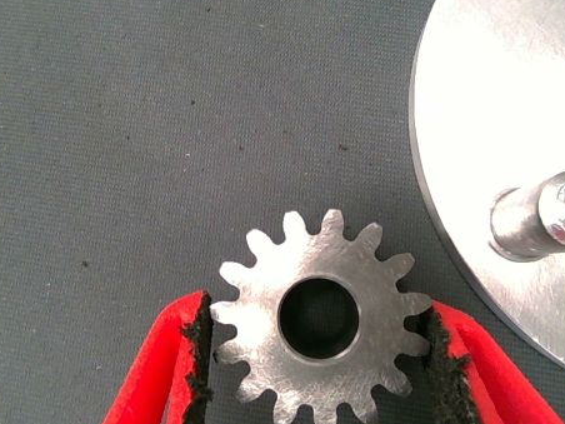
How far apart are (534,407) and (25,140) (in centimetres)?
12.3

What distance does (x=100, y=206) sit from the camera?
119 mm

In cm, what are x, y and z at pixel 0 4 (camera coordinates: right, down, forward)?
(-7.6, -5.6, 12.7)

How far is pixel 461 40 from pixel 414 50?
12mm

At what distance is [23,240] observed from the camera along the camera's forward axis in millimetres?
118

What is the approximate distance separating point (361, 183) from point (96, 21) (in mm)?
81

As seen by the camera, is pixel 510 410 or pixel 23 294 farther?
pixel 23 294

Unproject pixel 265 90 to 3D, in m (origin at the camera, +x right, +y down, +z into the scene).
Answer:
(-0.004, -0.031, 0.123)

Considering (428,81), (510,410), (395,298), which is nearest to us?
(510,410)

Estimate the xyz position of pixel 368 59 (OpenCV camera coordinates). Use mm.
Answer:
(22, -39, 123)

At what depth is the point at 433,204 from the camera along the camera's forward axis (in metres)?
0.112

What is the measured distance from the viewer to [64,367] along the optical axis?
114 mm

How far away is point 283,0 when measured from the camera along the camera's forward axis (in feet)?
0.412

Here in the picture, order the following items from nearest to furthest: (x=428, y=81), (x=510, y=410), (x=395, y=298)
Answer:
(x=510, y=410)
(x=395, y=298)
(x=428, y=81)

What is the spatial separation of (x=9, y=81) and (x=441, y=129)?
4.35 inches

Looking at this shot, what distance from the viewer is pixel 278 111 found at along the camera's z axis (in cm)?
12.2

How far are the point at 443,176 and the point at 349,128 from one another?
0.084 feet

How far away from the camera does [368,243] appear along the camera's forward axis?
0.098m

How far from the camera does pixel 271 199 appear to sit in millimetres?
119

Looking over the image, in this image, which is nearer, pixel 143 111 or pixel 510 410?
pixel 510 410

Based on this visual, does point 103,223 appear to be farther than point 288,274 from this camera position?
Yes

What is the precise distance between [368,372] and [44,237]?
0.083 m

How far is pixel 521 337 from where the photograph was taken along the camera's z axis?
11.2 centimetres
